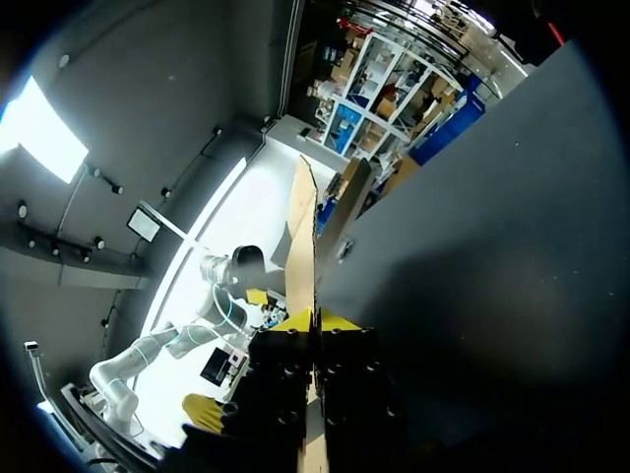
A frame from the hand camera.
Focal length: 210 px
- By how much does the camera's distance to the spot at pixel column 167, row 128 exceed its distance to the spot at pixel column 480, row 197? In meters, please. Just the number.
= 1.86
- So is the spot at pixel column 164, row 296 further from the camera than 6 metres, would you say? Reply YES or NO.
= NO
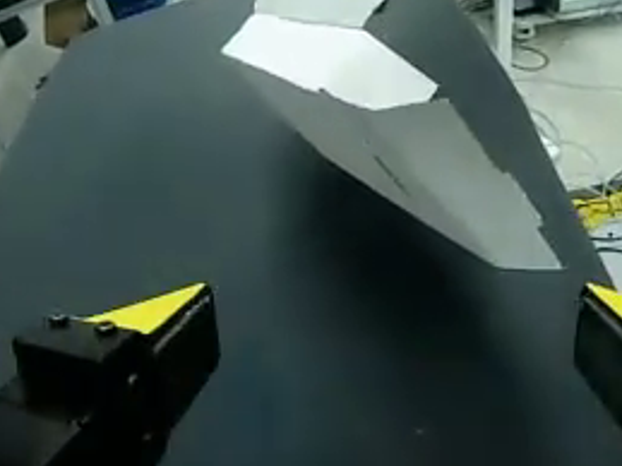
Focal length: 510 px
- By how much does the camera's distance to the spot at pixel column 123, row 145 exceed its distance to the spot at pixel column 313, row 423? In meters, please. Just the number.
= 0.25
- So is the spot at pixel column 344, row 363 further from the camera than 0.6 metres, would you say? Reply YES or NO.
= NO
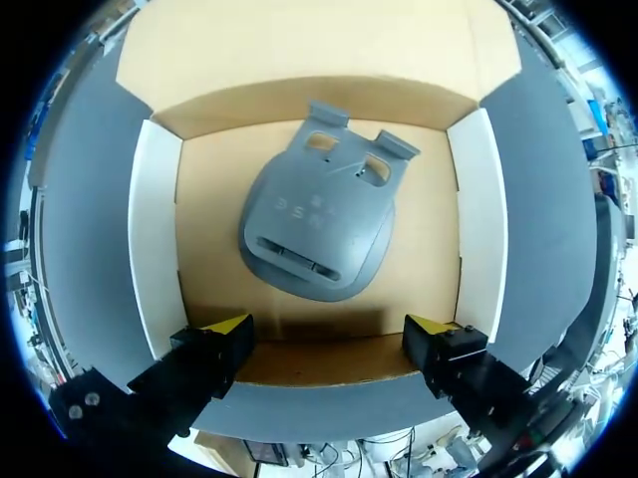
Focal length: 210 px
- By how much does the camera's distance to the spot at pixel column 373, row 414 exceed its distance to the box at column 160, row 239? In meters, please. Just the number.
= 0.03
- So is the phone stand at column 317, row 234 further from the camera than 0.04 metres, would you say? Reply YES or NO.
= YES
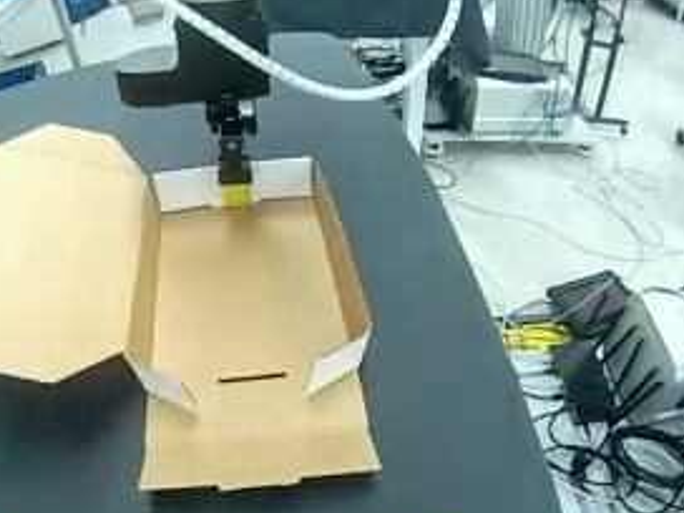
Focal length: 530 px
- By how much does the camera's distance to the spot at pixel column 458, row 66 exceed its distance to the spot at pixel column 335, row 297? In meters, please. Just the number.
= 0.99
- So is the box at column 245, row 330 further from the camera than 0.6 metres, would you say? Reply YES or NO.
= NO
